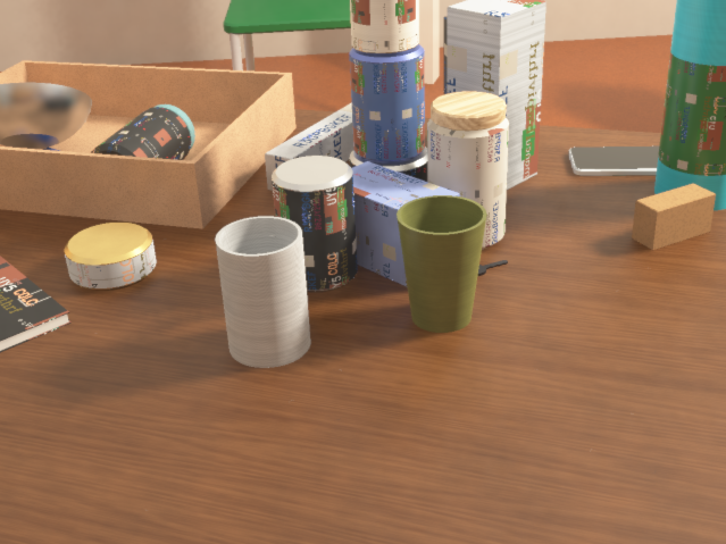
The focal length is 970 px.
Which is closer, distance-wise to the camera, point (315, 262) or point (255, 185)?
point (315, 262)

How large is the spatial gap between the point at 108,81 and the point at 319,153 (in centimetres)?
37.8

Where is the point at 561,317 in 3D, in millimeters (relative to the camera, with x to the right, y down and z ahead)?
(173, 40, 855)

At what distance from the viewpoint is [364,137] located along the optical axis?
0.98m

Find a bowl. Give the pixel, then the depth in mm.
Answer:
[26,113], 1123 mm

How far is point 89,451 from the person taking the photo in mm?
718

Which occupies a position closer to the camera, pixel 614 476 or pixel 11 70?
pixel 614 476

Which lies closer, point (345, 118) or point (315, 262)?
point (315, 262)

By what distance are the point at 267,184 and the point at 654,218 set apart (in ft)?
1.40

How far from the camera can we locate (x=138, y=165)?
1018mm

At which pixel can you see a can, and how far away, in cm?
(319, 217), 86.6 cm

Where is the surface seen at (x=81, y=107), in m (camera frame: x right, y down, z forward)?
(-0.341, -0.199, 1.168)

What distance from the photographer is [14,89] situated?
3.639 feet

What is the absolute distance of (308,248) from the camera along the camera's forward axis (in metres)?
0.88

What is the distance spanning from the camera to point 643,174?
43.48 inches

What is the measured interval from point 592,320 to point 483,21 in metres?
0.34

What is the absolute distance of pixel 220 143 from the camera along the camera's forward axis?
3.467ft

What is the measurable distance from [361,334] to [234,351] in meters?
0.11

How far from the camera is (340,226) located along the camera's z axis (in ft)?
2.89
